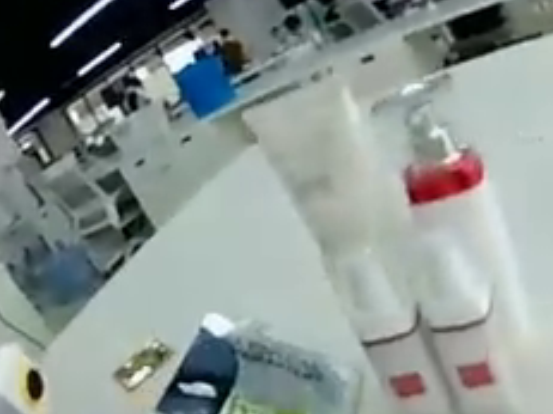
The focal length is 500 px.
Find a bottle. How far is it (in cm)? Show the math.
Location: (384, 317)
Edges: (370, 356), (424, 329)
Size in the image = √((424 − 370)² + (356 − 329)²) = 60 px
Actual size ≈ 2.7 cm
Depth = focal length × actual size ÷ size in the image = 500 × 2.7 ÷ 60 = 22.5 cm
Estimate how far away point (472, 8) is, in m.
2.07
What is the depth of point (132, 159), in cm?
314.2
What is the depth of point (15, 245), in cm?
401.7
